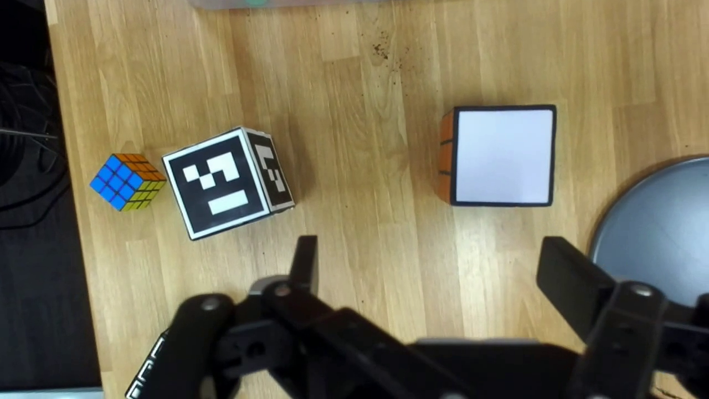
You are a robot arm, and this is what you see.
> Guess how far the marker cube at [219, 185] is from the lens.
approx. 0.245 meters
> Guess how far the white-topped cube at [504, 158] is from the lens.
approx. 0.221 meters
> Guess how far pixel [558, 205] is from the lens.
approx. 0.278 meters
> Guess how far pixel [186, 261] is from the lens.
approx. 0.309 meters
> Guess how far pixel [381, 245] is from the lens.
approx. 0.293 meters
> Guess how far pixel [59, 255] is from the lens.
approx. 1.124 meters
